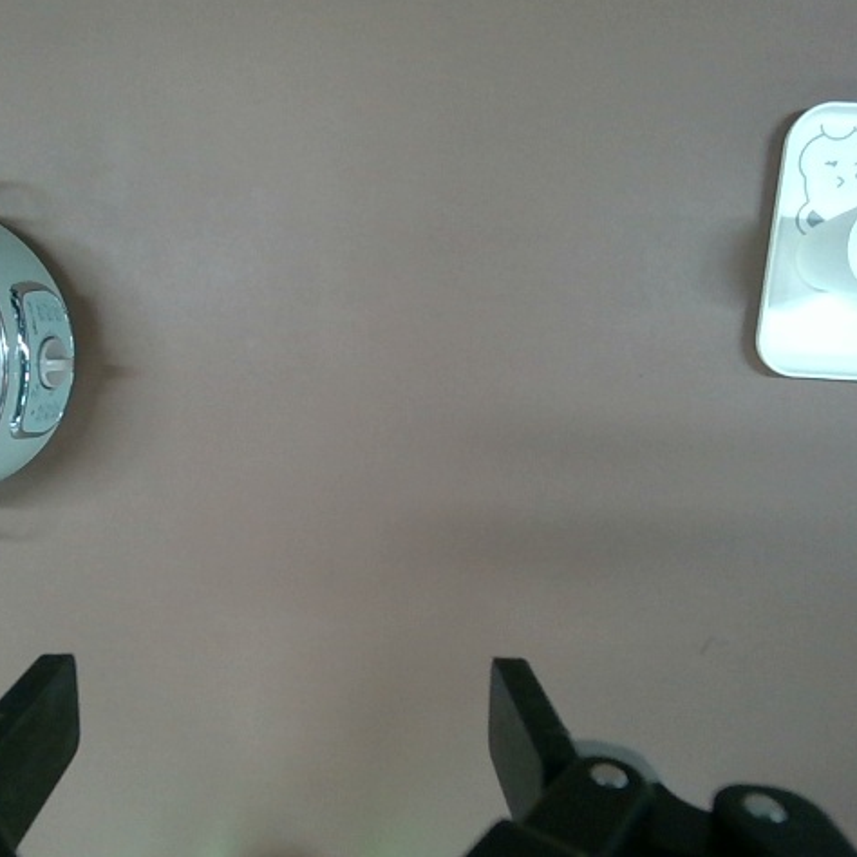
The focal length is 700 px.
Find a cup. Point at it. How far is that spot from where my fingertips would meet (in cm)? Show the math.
Where the fingertips would meet: pixel (283, 695), depth ≈ 16.4 cm
Cup: pixel (850, 255), depth ≈ 49.8 cm
Ahead = object depth - fingertip depth = 49.8 - 16.4 = 33.4 cm
Right of the fingertips ≈ 38.5 cm
Down from the fingertips ≈ -18.8 cm
Total distance = √(ahead² + right² + down²) = √(33.4² + 38.5² + (-18.8)²) = 54.3 cm
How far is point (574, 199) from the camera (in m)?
0.587
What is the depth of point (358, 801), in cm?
67.5
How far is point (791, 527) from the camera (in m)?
0.615
